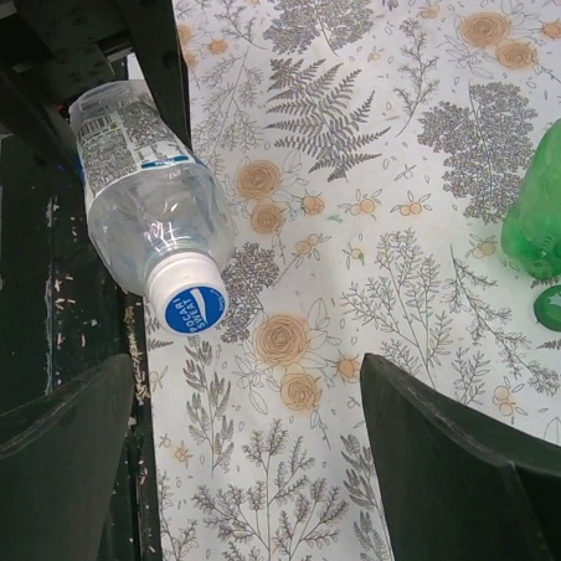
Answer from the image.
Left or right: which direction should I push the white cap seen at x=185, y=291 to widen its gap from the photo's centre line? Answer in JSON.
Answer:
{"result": "left"}
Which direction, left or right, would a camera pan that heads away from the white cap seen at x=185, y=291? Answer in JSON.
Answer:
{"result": "right"}
